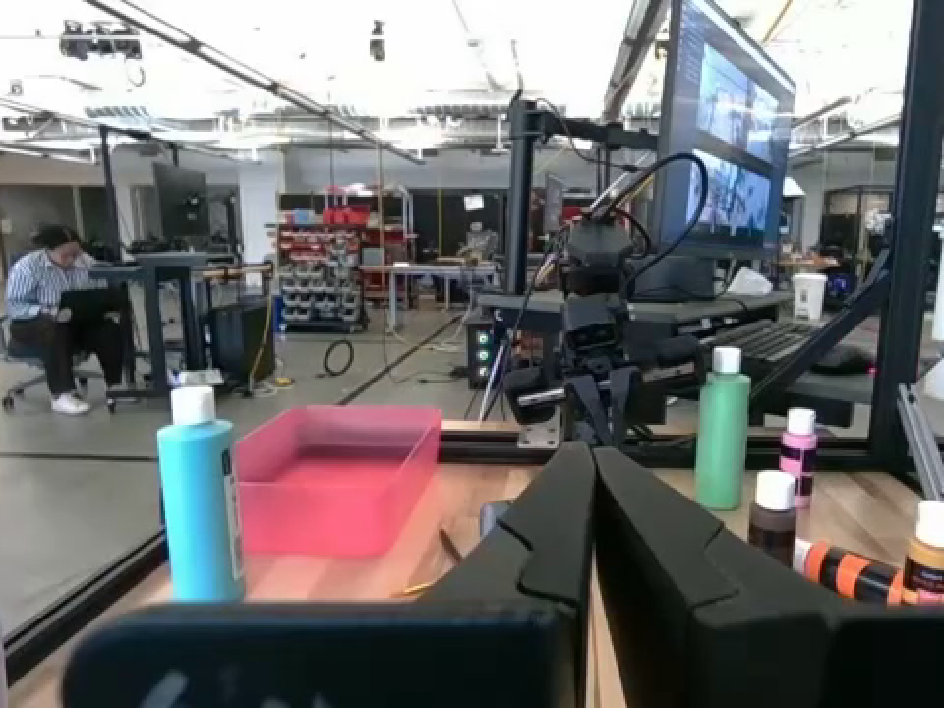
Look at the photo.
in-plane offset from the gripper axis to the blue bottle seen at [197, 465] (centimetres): 22.6 left, 14.7 down
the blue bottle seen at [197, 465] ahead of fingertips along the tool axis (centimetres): 26.2
